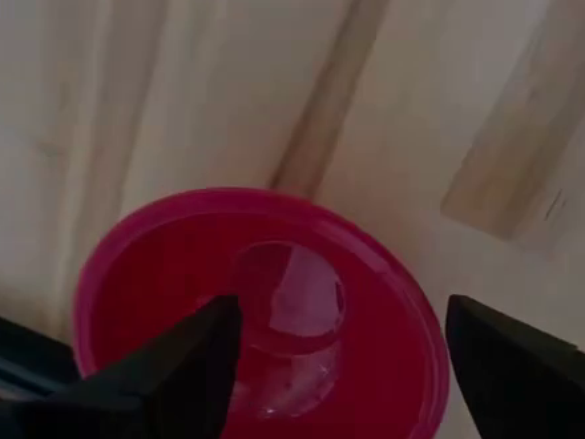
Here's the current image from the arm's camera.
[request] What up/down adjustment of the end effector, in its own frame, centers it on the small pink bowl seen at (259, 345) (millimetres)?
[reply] You'd move 38 mm down.
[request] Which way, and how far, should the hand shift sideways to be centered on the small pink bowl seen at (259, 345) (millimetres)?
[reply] That's 31 mm to the left.
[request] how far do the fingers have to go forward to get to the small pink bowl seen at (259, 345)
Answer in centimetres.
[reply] I'd say 4 cm.
